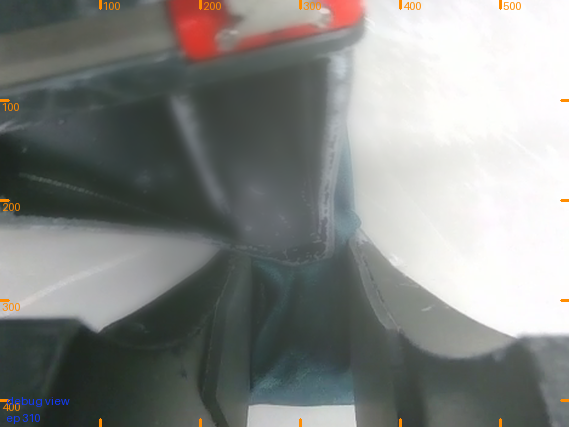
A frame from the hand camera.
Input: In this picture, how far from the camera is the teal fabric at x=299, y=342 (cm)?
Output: About 12.3 cm
